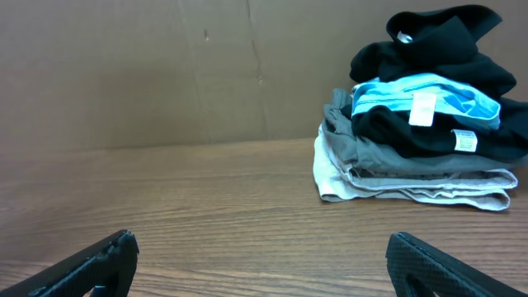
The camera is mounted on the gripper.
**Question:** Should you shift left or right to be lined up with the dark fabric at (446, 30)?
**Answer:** The answer is right.

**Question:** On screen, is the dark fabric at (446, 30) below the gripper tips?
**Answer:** No.

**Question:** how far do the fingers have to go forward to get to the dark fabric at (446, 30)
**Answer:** 34.6 centimeters.

